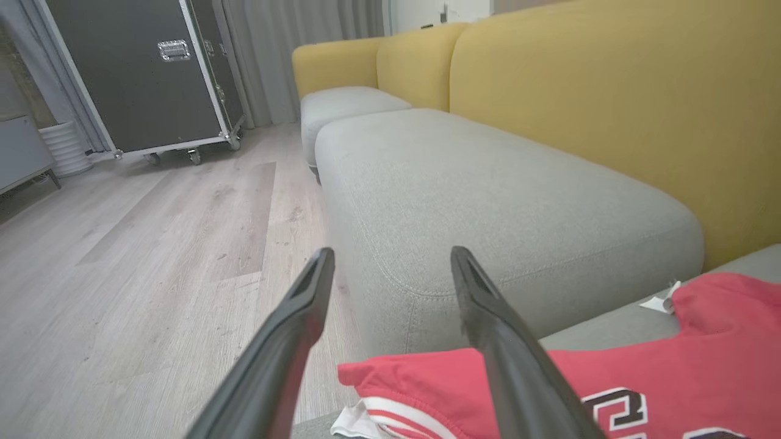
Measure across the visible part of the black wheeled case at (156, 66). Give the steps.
Physical span: about 75.5 cm
Edges: (83, 95), (209, 46)
Apparent span = sqrt((209 - 83)^2 + (95 - 46)^2) = 135 px
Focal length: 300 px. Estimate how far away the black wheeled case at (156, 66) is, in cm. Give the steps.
Depth = focal length * physical span / apparent span = 300 * 75.5 / 135 = 167.8 cm
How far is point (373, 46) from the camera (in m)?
2.131
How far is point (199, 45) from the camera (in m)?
1.681
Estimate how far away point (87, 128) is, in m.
2.404
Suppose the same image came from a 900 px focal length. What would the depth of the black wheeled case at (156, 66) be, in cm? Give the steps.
Depth = focal length * physical span / apparent span = 900 * 75.5 / 135 = 503.3 cm
